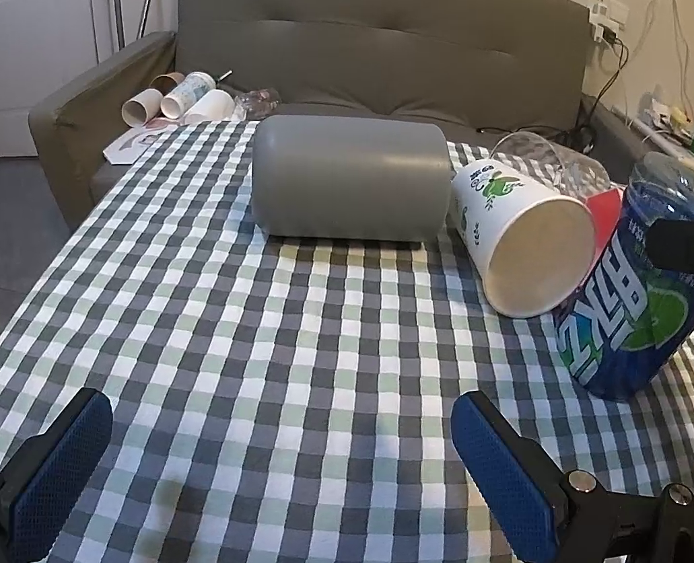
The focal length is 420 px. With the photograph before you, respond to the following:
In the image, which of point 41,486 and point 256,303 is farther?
point 256,303

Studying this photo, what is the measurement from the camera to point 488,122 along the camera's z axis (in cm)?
102.6

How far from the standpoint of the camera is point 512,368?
0.611 feet

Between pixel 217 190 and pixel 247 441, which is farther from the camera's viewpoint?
pixel 217 190

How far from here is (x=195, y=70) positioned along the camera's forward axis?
96.4 cm

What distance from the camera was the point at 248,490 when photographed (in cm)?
12.7

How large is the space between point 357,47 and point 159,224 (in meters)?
0.920

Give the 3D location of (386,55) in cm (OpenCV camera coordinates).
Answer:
(11.8, -57.5, 95.1)

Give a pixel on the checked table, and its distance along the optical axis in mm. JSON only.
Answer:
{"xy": [270, 354], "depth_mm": 174}

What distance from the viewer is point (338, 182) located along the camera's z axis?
0.202m

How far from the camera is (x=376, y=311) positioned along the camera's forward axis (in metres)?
0.203

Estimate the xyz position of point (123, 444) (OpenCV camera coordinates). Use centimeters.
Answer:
(-8.1, 6.2, 12.9)

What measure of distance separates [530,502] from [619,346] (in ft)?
0.406

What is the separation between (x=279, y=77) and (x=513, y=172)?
0.932 metres

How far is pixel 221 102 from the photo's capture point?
845 millimetres

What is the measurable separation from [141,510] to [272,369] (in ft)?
0.258

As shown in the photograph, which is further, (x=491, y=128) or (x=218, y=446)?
(x=491, y=128)

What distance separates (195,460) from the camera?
0.432 ft
